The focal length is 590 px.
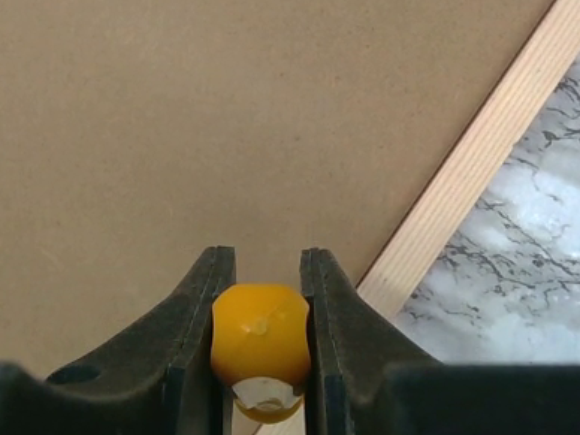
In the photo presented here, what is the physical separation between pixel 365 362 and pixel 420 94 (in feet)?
0.468

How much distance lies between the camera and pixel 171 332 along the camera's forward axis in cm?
9.1

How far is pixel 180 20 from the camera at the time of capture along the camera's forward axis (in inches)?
8.43

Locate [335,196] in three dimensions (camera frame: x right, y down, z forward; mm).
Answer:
(16, -8, 207)

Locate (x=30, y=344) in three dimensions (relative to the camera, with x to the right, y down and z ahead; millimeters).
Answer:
(-98, 48, 226)

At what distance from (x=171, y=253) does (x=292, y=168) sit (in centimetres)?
5.4

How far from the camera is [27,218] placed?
22.5cm

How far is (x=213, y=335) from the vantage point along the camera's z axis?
0.104 metres

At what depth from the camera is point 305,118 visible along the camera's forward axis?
0.682 feet

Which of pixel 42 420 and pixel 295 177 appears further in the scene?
pixel 295 177

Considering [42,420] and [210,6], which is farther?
[210,6]

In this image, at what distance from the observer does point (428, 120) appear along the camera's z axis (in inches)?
7.93

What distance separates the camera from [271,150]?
0.689ft

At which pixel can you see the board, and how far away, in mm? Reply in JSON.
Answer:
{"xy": [114, 48], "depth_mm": 218}

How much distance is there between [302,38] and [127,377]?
0.161 m

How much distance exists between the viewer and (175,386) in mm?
79

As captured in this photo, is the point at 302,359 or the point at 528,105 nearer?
the point at 302,359

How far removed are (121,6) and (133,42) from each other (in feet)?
0.049
